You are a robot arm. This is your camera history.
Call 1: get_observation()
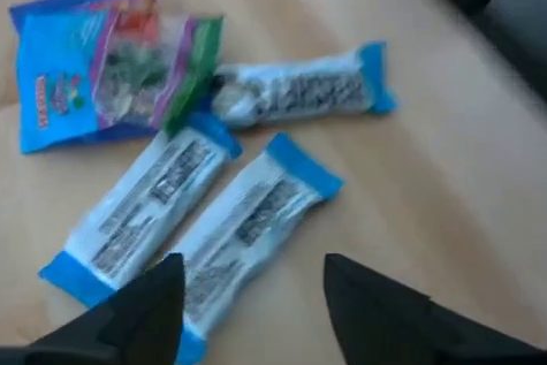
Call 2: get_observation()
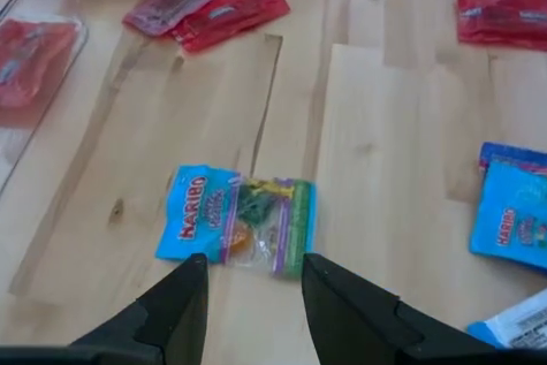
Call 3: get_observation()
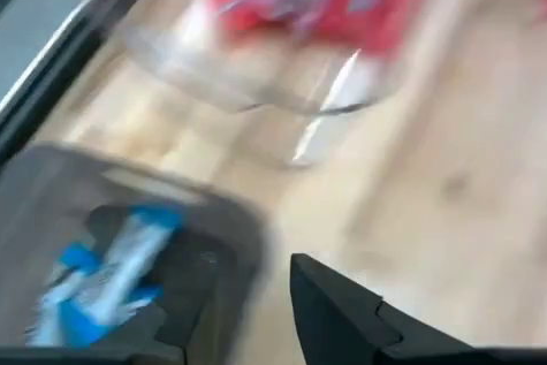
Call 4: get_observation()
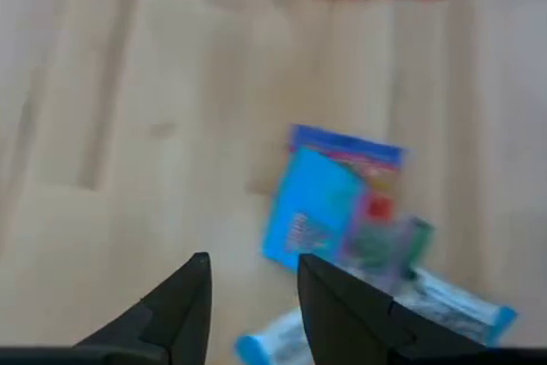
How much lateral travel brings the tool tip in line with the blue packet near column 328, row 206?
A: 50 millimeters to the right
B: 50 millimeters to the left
A
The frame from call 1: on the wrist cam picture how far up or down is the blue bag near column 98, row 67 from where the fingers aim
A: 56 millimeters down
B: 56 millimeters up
B
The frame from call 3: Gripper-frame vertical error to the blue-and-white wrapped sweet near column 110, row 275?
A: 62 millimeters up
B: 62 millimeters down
B
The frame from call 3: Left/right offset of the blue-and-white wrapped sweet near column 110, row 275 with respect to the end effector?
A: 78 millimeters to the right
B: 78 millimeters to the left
B
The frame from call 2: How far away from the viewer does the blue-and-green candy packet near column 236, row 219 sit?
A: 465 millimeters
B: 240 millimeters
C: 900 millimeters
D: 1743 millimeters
B
